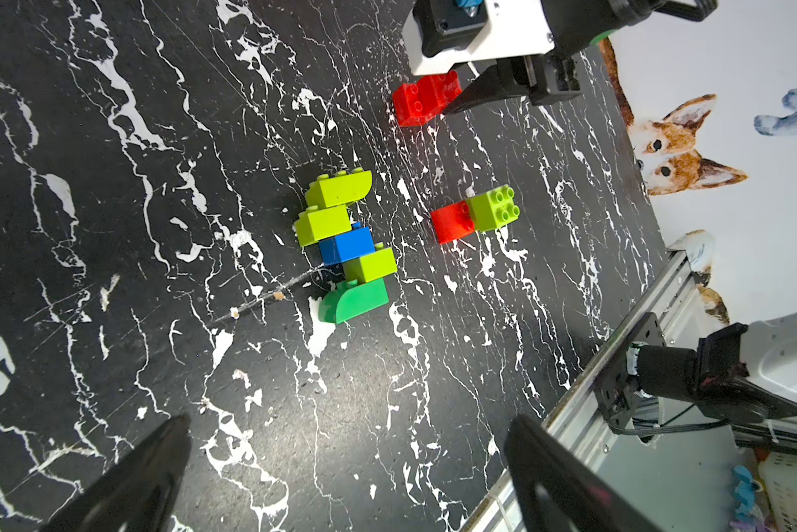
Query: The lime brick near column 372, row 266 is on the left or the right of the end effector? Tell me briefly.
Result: Right, no doubt.
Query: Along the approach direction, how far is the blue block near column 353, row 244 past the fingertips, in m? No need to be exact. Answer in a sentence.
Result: It's 0.15m.
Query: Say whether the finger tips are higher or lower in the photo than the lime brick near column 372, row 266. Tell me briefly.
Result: In the photo, the finger tips appear lower than the lime brick near column 372, row 266.
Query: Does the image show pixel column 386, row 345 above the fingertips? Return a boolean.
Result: True.
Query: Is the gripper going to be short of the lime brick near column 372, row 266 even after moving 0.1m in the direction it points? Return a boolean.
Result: True
